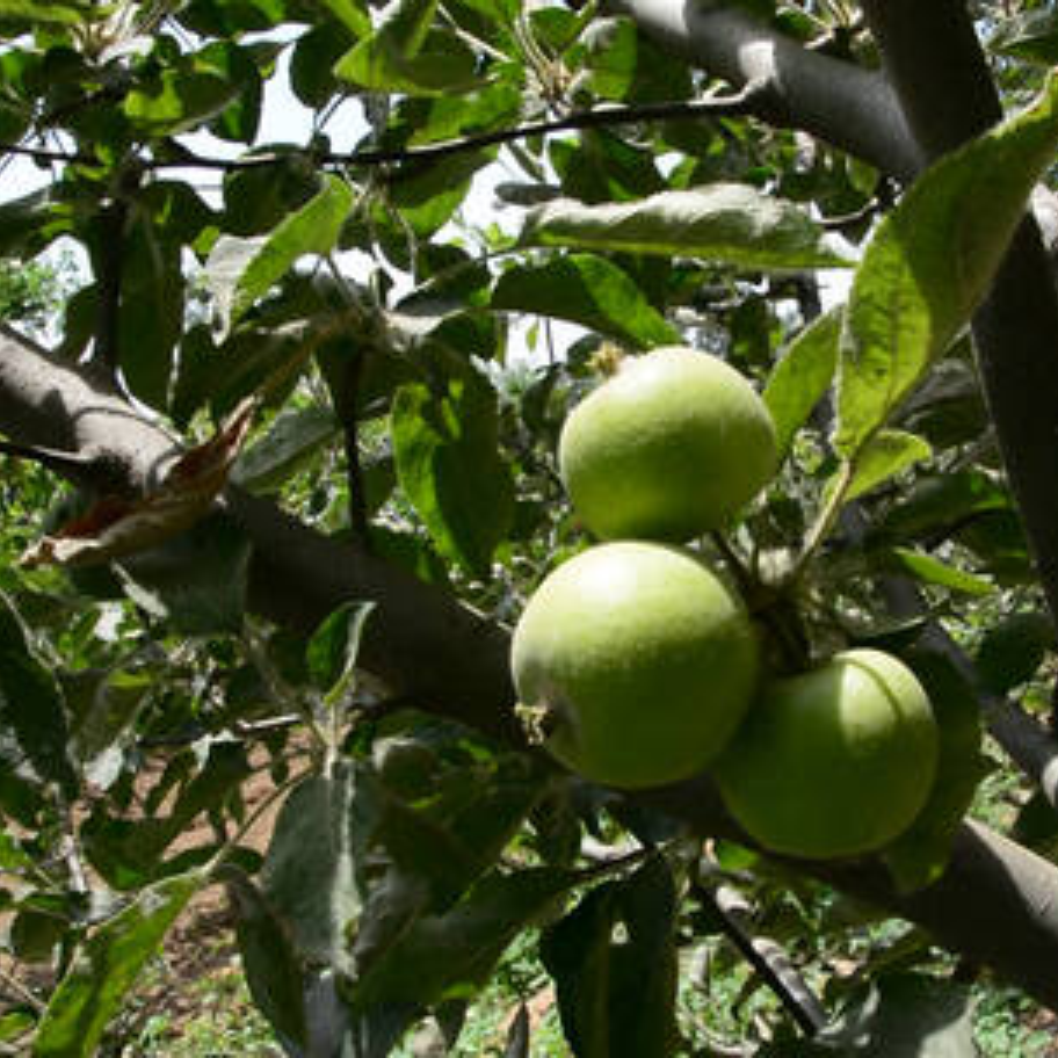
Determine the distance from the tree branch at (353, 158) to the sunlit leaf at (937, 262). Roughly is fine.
0.31 m
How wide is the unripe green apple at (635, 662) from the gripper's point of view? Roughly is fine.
0.06 m
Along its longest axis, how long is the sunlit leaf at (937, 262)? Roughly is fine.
0.09 m
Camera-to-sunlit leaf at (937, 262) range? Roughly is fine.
0.38 m
